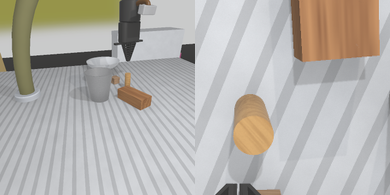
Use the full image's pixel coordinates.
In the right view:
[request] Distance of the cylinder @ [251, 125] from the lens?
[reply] Around 7.7in.
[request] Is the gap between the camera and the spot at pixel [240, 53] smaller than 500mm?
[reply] Yes.
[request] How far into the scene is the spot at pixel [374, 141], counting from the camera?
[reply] It's about 10.8in away.
